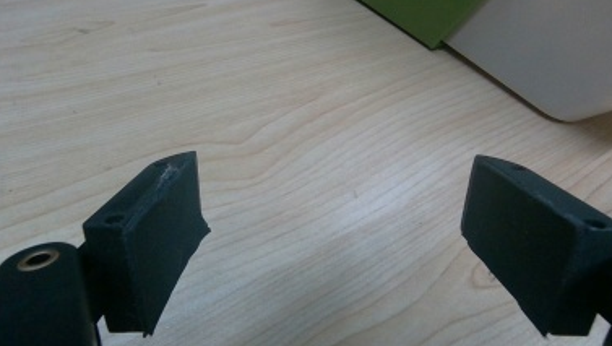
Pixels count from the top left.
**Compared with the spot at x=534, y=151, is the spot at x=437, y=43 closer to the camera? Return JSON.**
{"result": false}

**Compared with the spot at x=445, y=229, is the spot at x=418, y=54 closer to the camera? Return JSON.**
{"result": false}

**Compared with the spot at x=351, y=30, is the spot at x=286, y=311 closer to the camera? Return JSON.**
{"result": true}

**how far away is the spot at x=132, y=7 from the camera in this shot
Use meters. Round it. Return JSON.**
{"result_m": 0.27}

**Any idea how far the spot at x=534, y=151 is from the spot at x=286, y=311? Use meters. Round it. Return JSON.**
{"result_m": 0.16}

